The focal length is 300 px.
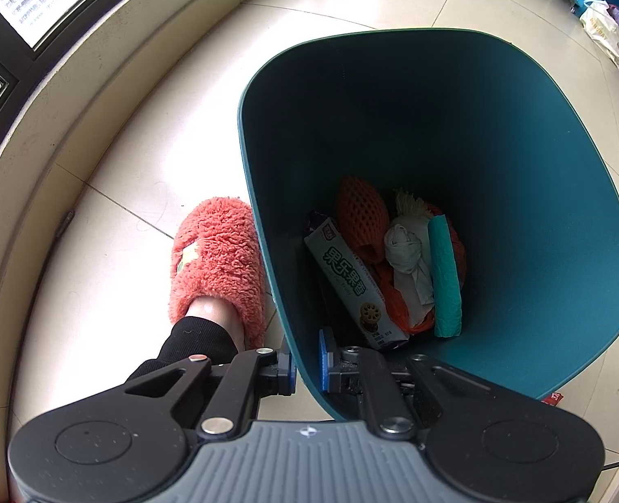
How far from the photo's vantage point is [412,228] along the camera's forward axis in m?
0.367

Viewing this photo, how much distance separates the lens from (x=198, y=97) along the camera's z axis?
529mm

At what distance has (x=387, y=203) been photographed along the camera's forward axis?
39.9 cm

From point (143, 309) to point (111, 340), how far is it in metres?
0.090

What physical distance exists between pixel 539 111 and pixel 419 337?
0.961 ft

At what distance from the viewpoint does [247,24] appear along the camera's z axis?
0.588 m

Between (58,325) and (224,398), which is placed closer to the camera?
(224,398)

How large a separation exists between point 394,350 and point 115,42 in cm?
71.7

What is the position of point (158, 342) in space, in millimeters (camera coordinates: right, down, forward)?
(-233, 137, 414)

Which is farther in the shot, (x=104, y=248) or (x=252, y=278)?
(x=104, y=248)

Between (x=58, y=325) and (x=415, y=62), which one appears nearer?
(x=415, y=62)

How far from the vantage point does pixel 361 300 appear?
35.1cm

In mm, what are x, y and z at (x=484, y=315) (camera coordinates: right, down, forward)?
(199, 70, 301)

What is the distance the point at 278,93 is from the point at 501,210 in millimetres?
231

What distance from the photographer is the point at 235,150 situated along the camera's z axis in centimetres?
48.8

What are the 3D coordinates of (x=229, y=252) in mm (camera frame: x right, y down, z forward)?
(-98, 1, 364)

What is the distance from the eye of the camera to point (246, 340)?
0.358m

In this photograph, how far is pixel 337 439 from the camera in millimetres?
56

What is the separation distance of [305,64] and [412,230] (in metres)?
0.262

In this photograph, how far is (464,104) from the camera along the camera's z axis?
0.215 m

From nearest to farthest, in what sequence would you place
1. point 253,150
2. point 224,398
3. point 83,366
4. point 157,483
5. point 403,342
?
point 157,483
point 224,398
point 253,150
point 403,342
point 83,366

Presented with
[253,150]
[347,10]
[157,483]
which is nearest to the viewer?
[157,483]

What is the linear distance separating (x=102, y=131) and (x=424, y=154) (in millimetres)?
595
